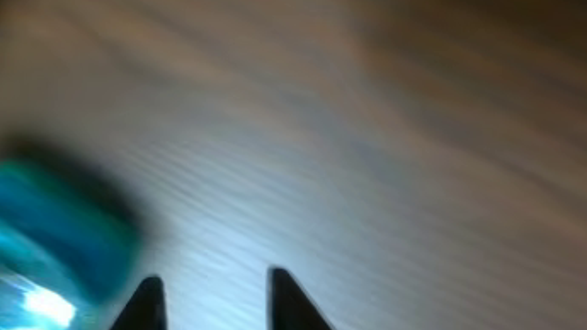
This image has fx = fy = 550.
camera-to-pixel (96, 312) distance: 0.170m
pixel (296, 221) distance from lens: 0.181m
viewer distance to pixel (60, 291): 0.164m
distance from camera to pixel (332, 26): 0.166m
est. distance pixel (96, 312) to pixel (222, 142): 0.067m
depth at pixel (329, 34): 0.167m
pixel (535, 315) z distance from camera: 0.176m
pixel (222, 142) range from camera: 0.180m
